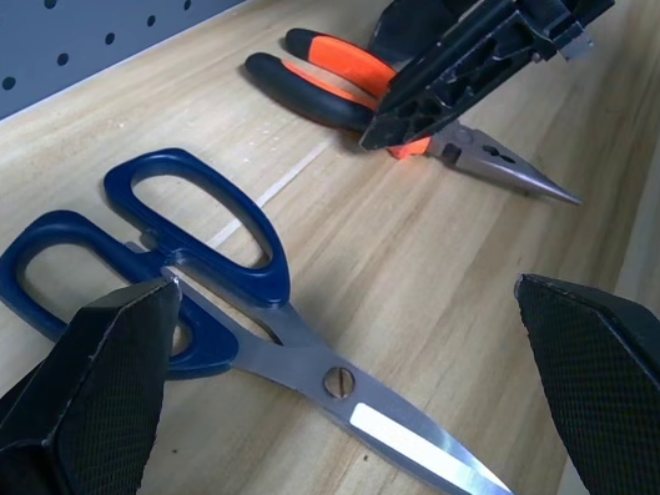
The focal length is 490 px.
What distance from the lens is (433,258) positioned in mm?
195

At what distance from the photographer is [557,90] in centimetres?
29.6

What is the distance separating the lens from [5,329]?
137mm

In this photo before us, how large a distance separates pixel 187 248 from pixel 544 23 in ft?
0.48

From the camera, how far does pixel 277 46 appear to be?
25.4 centimetres

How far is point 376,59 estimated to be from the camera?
0.816ft

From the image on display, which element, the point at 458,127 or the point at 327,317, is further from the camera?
the point at 458,127

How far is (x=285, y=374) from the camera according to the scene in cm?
14.6

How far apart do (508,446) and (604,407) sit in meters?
0.09

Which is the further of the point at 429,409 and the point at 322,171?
the point at 322,171

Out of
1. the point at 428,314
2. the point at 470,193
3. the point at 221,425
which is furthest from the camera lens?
the point at 470,193

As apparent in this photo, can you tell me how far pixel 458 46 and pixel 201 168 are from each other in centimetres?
10.5

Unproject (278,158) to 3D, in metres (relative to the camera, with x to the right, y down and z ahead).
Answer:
(-0.022, -0.037, 0.206)

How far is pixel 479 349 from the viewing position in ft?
0.58

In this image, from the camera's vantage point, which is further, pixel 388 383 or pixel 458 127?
pixel 458 127

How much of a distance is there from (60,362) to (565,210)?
0.22 metres

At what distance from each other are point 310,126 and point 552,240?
11.7 centimetres

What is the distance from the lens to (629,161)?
0.27 metres

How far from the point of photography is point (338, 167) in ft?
0.69

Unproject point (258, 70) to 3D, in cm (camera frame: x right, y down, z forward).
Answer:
(-3.3, -8.1, 22.4)

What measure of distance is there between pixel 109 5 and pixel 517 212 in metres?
0.20

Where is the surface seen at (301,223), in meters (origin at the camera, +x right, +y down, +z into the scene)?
(-0.011, -0.009, 0.189)

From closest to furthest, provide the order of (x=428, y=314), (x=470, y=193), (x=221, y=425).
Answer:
(x=221, y=425)
(x=428, y=314)
(x=470, y=193)
